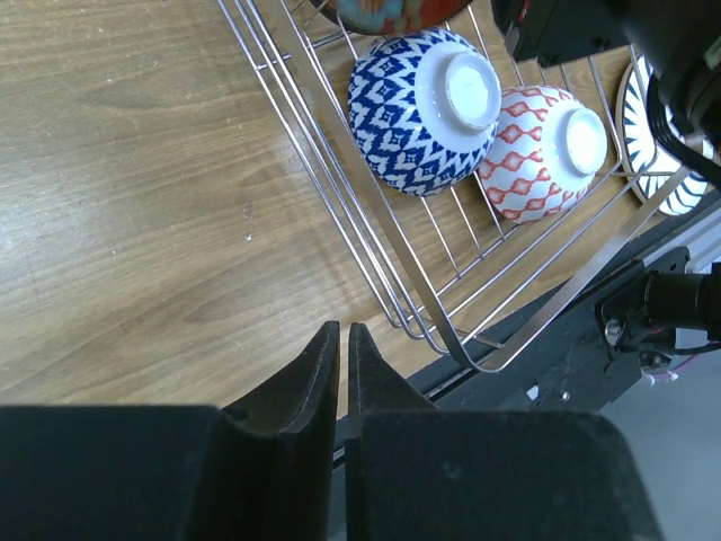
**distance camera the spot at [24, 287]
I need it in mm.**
about 229 millimeters

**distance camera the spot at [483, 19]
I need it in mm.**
about 388 millimeters

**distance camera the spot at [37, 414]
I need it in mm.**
about 34 millimeters

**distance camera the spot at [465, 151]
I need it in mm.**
about 287 millimeters

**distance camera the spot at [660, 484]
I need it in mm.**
about 541 millimeters

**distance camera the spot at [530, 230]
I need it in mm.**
about 420 millimeters

